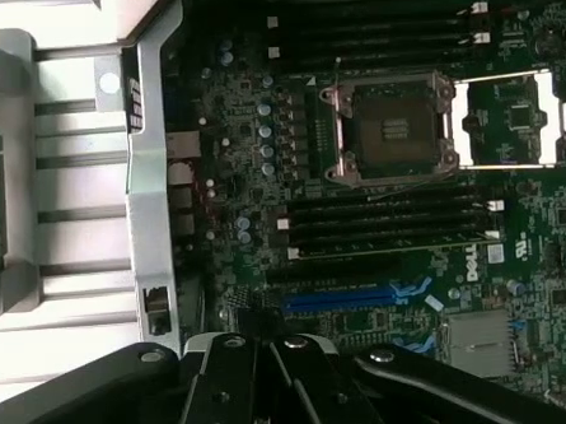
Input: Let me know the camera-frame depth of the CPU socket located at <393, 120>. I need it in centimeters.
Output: 35.2
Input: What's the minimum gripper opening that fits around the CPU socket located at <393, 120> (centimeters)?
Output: 8.2
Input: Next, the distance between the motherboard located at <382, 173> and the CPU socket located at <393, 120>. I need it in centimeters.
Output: 3.8
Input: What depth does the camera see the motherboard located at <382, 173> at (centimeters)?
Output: 35.2
